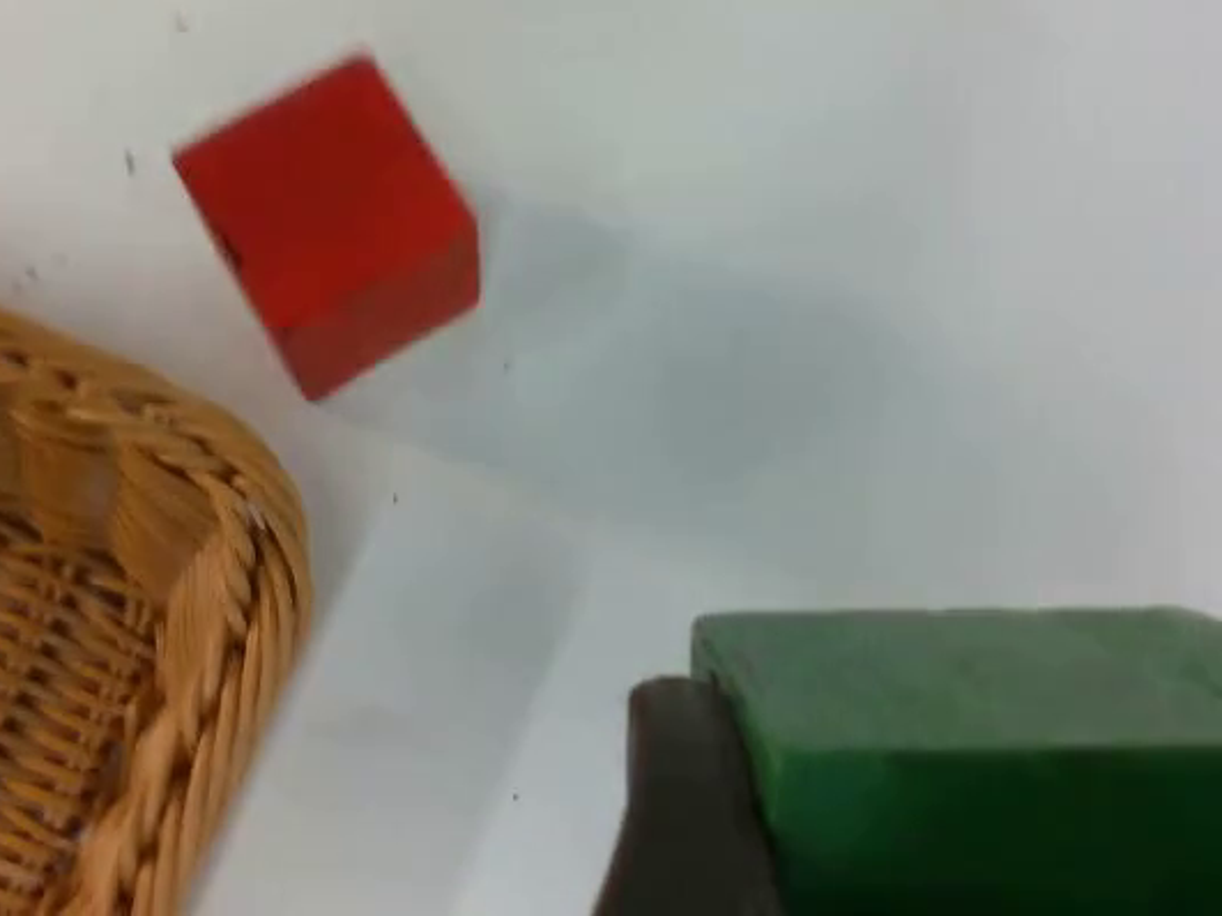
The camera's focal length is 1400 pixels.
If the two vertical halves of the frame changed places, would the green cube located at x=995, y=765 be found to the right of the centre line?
no

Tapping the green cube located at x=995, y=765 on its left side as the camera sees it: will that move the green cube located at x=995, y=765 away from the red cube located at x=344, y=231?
yes

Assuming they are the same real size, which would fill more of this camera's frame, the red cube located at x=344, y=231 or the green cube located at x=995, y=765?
the green cube

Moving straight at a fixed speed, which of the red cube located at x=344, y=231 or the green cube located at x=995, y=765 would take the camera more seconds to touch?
the red cube

